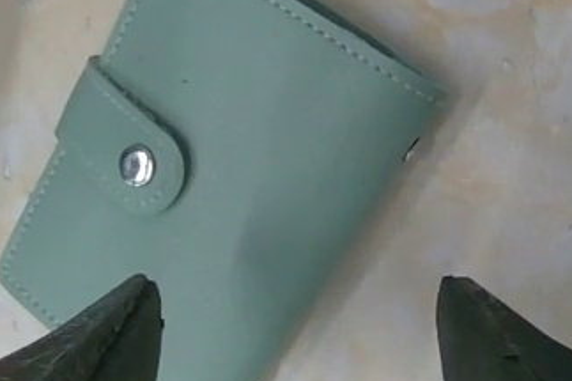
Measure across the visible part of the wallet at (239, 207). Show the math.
True size ≈ 7.8 cm
Edges: (69, 98), (333, 268)
Size in pixels = sqrt((333 - 69)^2 + (268 - 98)^2) = 314 px
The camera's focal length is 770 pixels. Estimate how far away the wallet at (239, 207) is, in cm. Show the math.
Depth = focal length * true size / size in pixels = 770 * 7.8 / 314 = 19.1 cm
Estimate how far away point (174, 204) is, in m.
0.18
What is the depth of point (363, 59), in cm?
16.6
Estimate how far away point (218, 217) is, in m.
0.18
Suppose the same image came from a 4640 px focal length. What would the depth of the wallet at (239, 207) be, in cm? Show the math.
Depth = focal length * true size / size in pixels = 4640 * 7.8 / 314 = 115.3 cm
